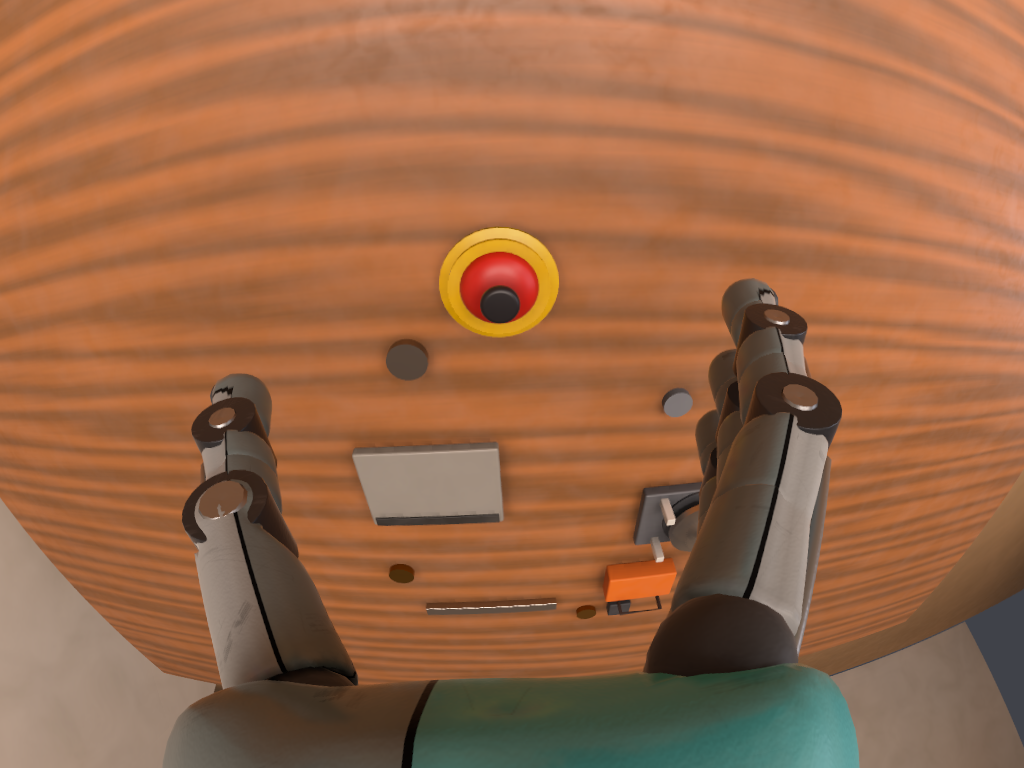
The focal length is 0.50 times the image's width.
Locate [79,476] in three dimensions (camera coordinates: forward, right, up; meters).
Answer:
(0.561, -0.652, -0.140)

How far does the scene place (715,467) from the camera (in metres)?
0.112

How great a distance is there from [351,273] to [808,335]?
1.519ft

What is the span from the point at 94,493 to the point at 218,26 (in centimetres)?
67.7

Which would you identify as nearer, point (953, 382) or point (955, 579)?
point (953, 382)

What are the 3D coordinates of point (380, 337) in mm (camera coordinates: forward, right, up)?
(461, -122, 43)

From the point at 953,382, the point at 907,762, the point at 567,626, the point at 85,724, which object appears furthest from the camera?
the point at 907,762

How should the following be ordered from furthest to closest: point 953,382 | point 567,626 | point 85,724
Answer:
point 85,724, point 567,626, point 953,382

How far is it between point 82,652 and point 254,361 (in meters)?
1.906

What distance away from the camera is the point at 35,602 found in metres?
1.087

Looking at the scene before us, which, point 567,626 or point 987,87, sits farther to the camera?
point 567,626

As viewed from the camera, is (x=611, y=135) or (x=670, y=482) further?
(x=670, y=482)

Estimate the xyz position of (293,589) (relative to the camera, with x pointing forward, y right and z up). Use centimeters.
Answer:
(6.7, -3.3, -3.1)

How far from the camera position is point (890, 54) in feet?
0.996

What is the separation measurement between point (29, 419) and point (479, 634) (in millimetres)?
802

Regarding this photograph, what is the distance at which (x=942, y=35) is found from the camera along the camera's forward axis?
0.281 meters

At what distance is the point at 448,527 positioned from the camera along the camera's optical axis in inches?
24.40

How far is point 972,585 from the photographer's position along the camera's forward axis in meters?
2.854

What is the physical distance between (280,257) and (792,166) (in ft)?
1.519

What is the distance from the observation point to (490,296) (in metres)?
0.390

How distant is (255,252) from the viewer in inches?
15.88

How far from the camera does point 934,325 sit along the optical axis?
0.474m

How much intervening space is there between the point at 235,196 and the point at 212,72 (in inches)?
4.42
